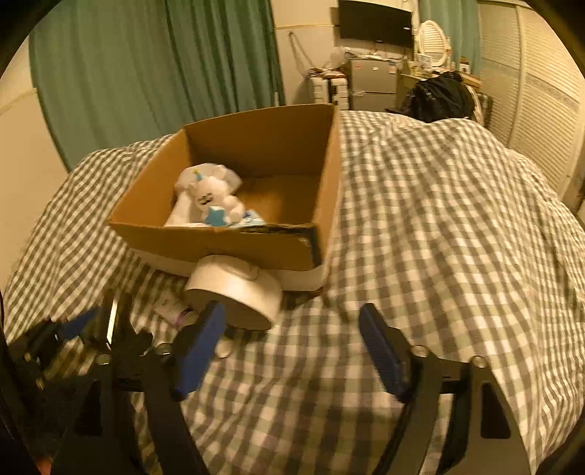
Operator: Quick one: depth of the box near column 227, row 241? Round it. Tell me briefly.
Robot: 15 centimetres from the camera.
Operator: Which is further into the scene, the checked bedcover near column 439, row 219 or the small white tube near column 170, row 305? Tell me briefly.
Robot: Looks like the small white tube.
Operator: What's the distance from my viewpoint to the spot at column 175, row 121? Round it. Answer in a sentence.
Robot: It's roughly 148 centimetres from the lens.
Operator: which of the tape roll near column 234, row 292 and the spot at column 379, row 214 does the camera see from farther away
Tell me briefly.
Robot: The spot at column 379, row 214, I'd say.
Operator: Tell me how far into the scene the spot at column 332, row 66 sits, measured from the camera. Round it. Tell me briefly.
Robot: Approximately 148 centimetres.
Operator: What is the depth value of the spot at column 278, row 182? Round it. Tell me briefly.
Robot: Estimated at 32 centimetres.
Operator: I need the actual distance from the small white tube near column 170, row 305 to the spot at column 175, row 121, not the on-screen one. Round it. Tell me briefly.
Robot: About 185 centimetres.
Operator: Tell me how far into the scene the spot at column 272, row 391 sits, measured from the camera. Round it. Answer in a sentence.
Robot: I'd say 14 centimetres.
